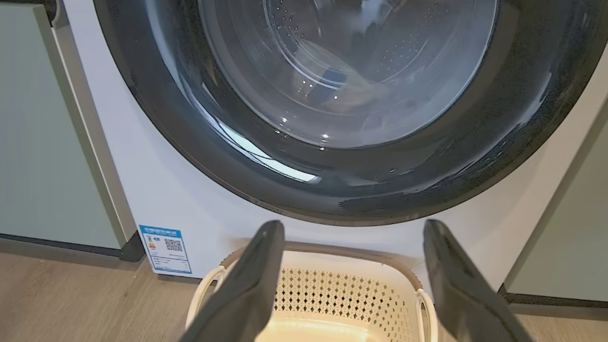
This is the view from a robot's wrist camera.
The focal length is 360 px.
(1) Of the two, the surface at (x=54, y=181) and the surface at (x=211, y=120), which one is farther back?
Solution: The surface at (x=54, y=181)
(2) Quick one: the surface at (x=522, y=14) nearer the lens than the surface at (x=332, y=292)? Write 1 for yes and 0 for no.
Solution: 1
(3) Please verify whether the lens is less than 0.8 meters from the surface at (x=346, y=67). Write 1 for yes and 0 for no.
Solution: 1
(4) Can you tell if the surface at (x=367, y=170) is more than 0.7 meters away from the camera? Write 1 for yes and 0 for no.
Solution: 0
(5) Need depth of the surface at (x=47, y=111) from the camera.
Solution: About 0.481 meters
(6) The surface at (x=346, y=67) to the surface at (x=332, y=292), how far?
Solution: About 0.355 meters
